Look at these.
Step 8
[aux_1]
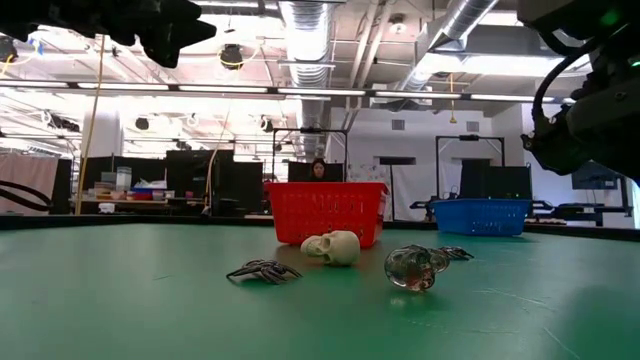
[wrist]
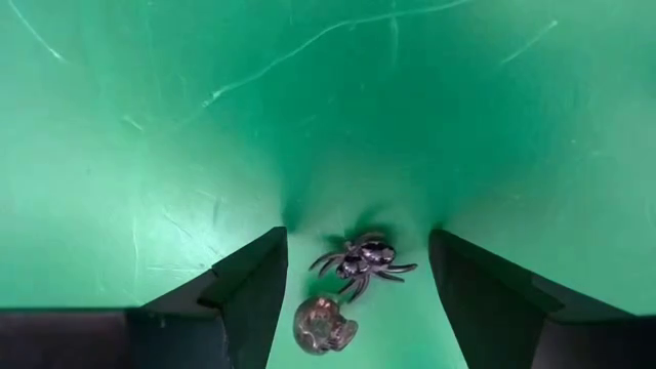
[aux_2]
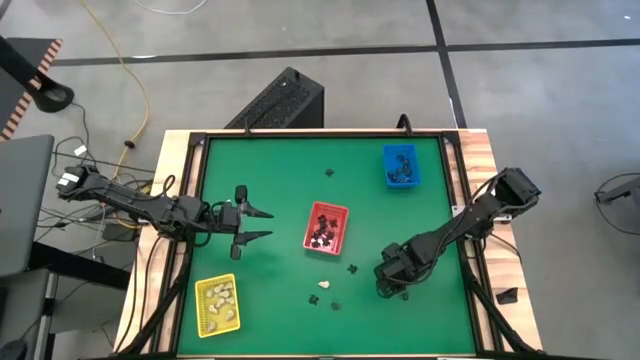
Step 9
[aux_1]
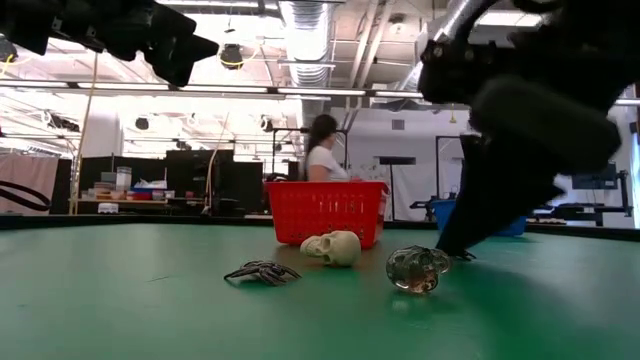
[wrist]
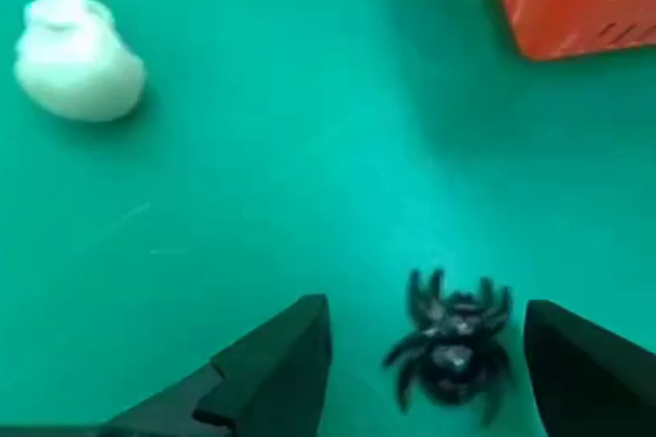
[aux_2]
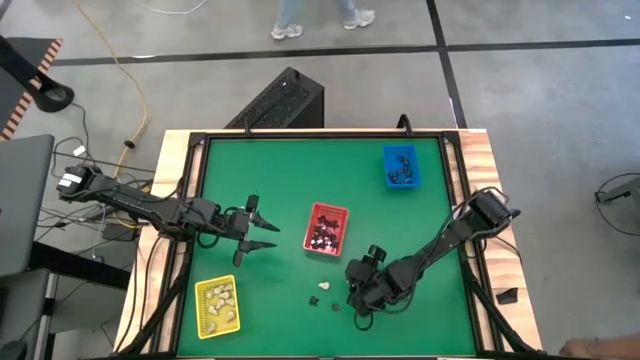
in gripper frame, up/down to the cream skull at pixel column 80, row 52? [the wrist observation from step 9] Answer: Approximately 0.051 m up.
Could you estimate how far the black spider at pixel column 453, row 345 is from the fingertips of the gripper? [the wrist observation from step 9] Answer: Around 0.010 m, I'd say.
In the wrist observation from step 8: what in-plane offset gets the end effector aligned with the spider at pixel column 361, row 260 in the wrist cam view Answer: Approximately 0.001 m to the left and 0.004 m down.
